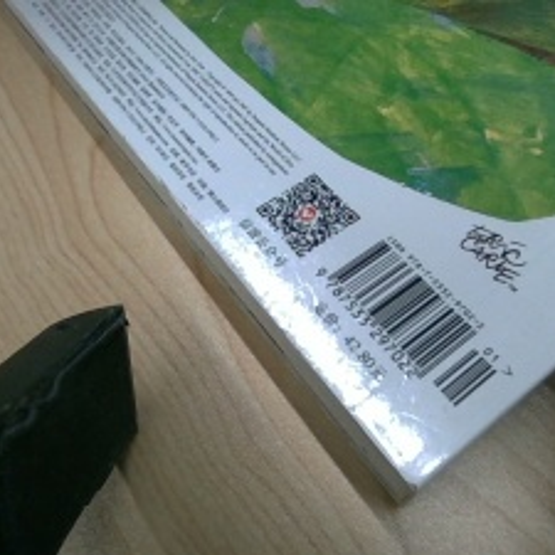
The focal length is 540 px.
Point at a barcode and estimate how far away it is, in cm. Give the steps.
Position in the image: (427, 329)
Opposite edges: (353, 260), (447, 354)
Size in the image = sqrt((447 - 353)^2 + (354 - 260)^2) = 133 px
Real size ≈ 2.4 cm
Depth = focal length * real size / size in the image = 540 * 2.4 / 133 = 9.7 cm
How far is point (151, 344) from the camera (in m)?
0.110
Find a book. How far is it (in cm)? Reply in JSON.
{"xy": [437, 166], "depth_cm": 10.9}
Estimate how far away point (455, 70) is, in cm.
12.1
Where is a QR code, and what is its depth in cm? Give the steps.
Position in the image: (307, 215)
Opposite edges: (282, 230), (336, 195)
Size in the image = sqrt((336 - 282)^2 + (230 - 195)^2) = 64 px
Real size ≈ 1.3 cm
Depth = focal length * real size / size in the image = 540 * 1.3 / 64 = 11.0 cm
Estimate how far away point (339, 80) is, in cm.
12.1
